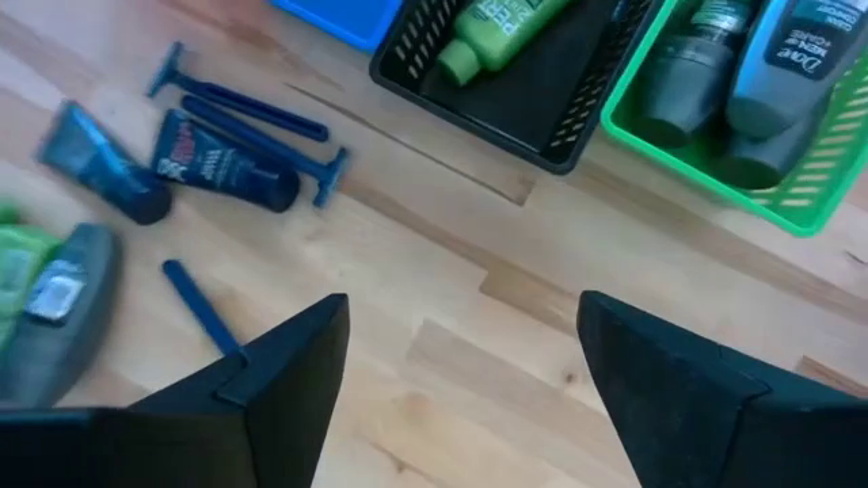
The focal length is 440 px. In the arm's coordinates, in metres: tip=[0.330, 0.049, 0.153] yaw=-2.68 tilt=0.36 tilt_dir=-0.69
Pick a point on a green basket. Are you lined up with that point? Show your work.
Green basket: at (796, 205)
Where the gripper would land: (490, 266)
Error right in the picture ≈ 0.150 m
Error up in the picture ≈ 0.035 m
Picture right, in the arm's axes = (cos(yaw), sin(yaw)) = (cos(-2.68), sin(-2.68)) = (-0.895, -0.445)
Picture up, in the arm's axes = (-sin(yaw), cos(yaw)) = (0.445, -0.895)
Move = error right * picture right + error up * picture up = 0.150 * (-0.895, -0.445) + 0.035 * (0.445, -0.895) = (-0.119, -0.098) m
Goal = tip + move = (0.330, 0.049) + (-0.119, -0.098) = (0.211, -0.049) m
Length of the move = sqrt((-0.119)^2 + (-0.098)^2) = 0.154 m
Lined up (within 0.02 m)? 0.154 >= 0.02, so no
